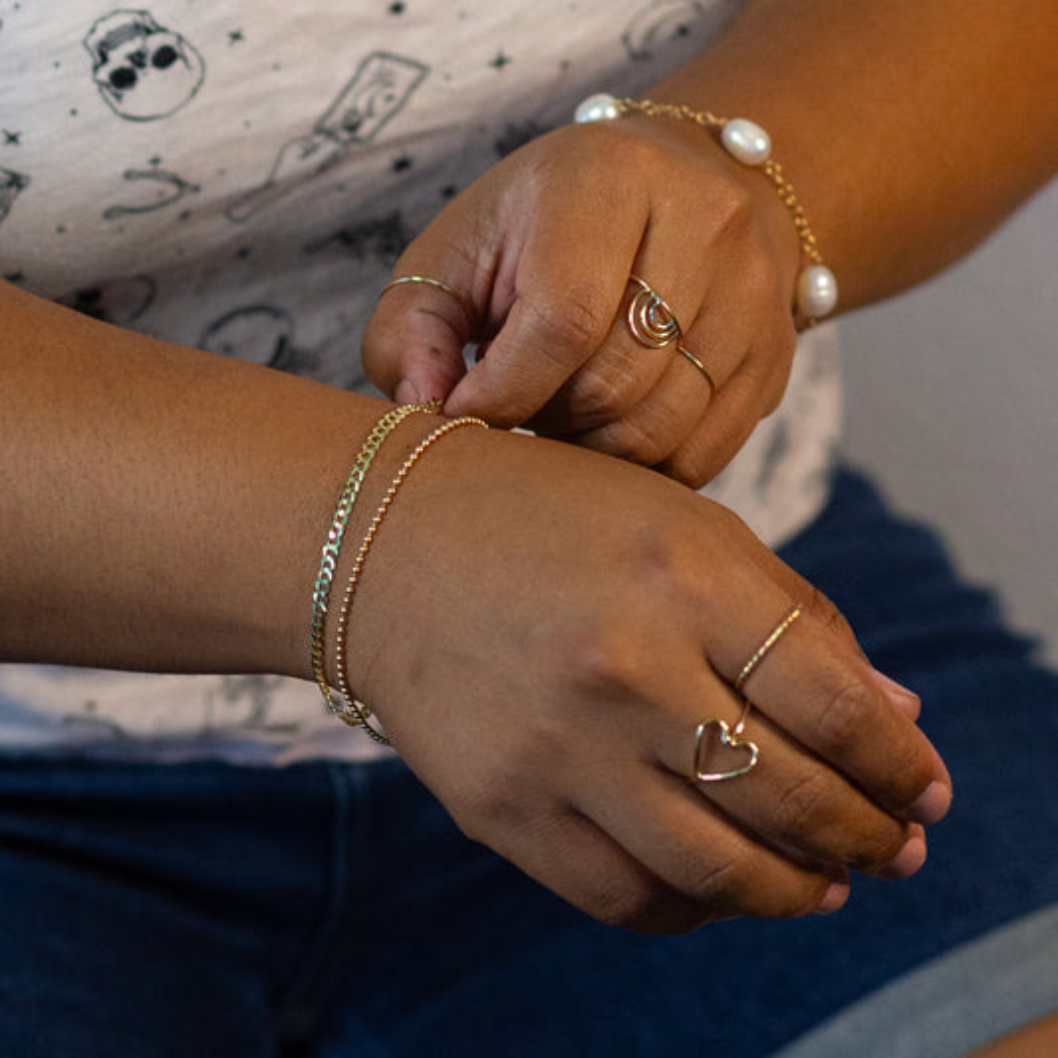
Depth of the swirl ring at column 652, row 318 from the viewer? 35.3 cm.
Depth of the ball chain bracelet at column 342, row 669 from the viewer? 34.1 cm.
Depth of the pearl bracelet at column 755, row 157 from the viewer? 39.3 cm.
